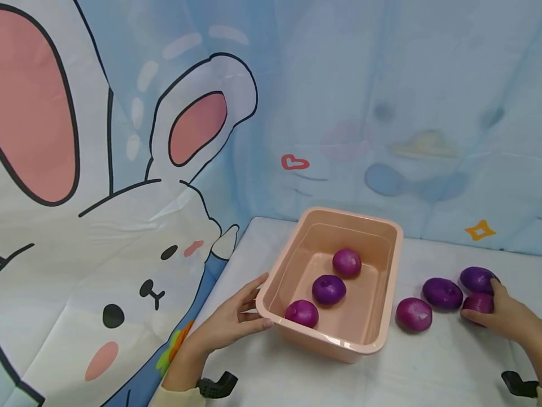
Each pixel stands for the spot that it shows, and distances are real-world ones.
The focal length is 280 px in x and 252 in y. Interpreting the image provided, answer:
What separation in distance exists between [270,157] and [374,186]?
27.0 cm

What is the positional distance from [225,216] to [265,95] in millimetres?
346

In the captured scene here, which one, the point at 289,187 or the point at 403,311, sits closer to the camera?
the point at 403,311

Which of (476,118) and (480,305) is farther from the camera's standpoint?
(480,305)

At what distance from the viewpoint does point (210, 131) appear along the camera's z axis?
0.57 metres

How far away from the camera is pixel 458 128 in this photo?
1.633 ft

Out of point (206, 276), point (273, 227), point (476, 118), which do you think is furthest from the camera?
point (273, 227)

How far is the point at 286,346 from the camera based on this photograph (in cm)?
59.1

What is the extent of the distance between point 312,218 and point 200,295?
0.34 m

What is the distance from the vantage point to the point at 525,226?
2.042 ft

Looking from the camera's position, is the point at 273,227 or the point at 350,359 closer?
the point at 350,359

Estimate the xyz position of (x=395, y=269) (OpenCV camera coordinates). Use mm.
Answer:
(243, 142, 530)

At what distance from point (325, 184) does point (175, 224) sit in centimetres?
38.5

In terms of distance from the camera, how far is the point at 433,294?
60.6cm

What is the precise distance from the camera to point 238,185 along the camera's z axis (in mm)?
777

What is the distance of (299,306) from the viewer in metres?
0.61

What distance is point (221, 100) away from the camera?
574 millimetres

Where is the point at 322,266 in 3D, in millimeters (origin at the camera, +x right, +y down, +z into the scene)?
(139, 189, 746)

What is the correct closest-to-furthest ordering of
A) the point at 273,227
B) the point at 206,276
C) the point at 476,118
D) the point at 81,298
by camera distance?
1. the point at 81,298
2. the point at 476,118
3. the point at 206,276
4. the point at 273,227

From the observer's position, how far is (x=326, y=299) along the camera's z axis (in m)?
0.63

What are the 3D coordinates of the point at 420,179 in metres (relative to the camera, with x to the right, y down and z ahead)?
(0.339, -0.061, 0.614)

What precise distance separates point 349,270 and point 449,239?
309 mm

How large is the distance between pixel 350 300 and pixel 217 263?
35.9 cm
